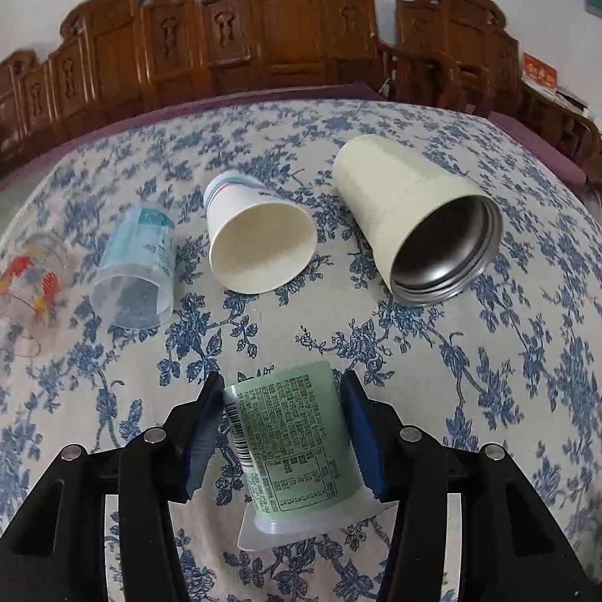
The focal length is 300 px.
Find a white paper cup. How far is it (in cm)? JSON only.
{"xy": [261, 237], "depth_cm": 18.1}
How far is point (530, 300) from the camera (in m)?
0.190
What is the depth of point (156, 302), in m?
0.204
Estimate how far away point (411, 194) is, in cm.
14.3
